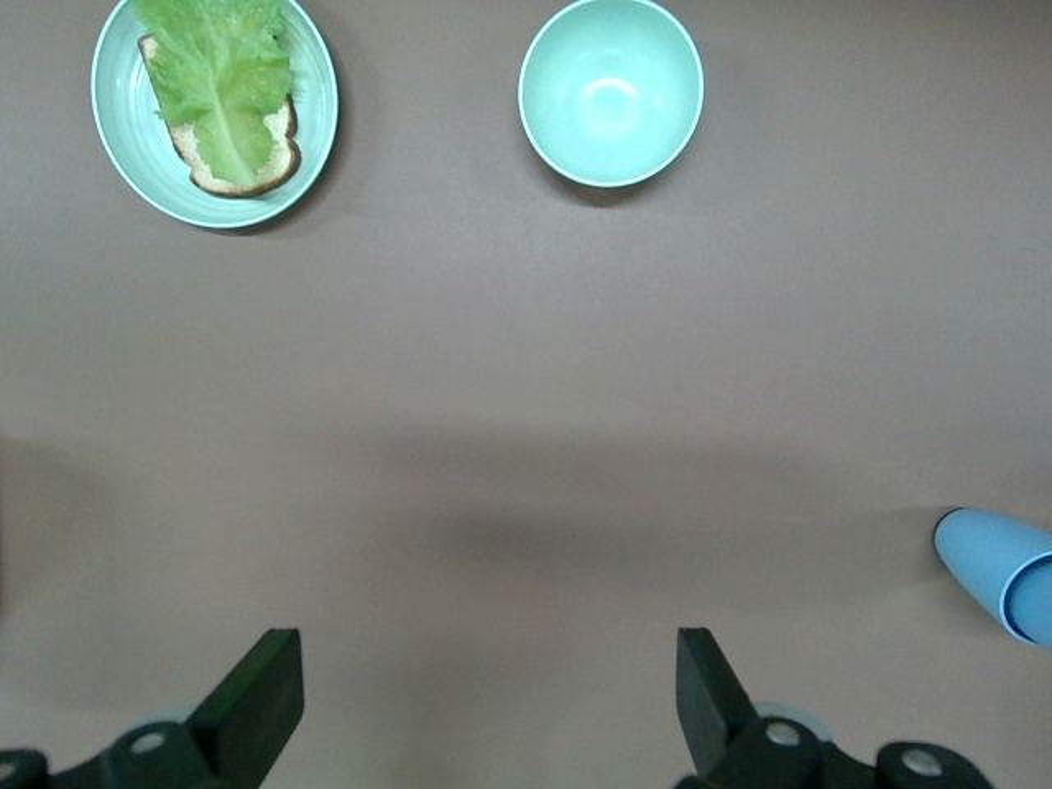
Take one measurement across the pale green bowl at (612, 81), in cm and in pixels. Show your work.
Physical size ≈ 13.6 cm
Edge pixels: (518, 93), (702, 93)
Size in the image = 702 - 518 = 184 px
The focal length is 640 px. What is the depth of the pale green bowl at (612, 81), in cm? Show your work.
Depth = focal length × physical size / size in the image = 640 × 13.6 / 184 = 47.3 cm
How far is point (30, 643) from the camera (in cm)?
61.1
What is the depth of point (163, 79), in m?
0.50
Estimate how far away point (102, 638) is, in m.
0.61
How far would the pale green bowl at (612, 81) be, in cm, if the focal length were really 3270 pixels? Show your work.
Depth = focal length × physical size / size in the image = 3270 × 13.6 / 184 = 241.7 cm
